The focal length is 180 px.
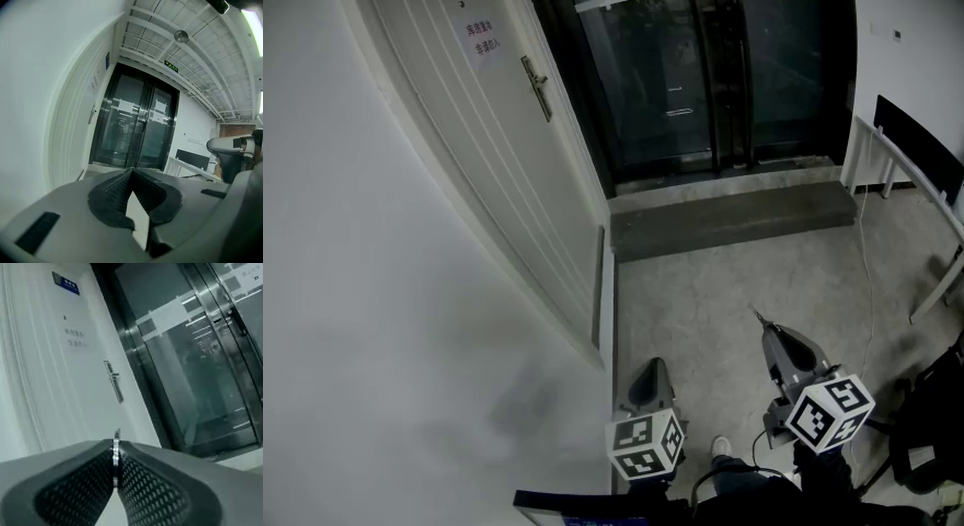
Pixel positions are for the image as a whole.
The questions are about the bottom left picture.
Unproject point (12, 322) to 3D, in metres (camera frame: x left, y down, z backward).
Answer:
(0.502, -0.280, -0.632)

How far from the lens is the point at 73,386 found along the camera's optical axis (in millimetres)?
938

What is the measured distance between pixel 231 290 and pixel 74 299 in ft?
4.32

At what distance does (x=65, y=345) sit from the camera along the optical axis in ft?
3.17

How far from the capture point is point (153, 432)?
1592 millimetres

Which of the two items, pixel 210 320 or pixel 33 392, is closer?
pixel 33 392

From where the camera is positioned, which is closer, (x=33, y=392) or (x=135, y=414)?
(x=33, y=392)

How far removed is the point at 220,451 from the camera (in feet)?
5.19

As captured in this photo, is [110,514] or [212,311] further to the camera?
[212,311]

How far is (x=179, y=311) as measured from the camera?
4.870 ft

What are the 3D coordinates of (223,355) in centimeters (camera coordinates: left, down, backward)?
(-78.4, -30.5, -141.9)

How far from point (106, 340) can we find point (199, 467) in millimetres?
1389

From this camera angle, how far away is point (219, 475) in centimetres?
7.5

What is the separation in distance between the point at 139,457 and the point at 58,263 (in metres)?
1.53

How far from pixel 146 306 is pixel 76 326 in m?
0.80

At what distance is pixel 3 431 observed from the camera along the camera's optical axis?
20.72 inches

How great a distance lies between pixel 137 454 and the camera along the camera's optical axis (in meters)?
0.10
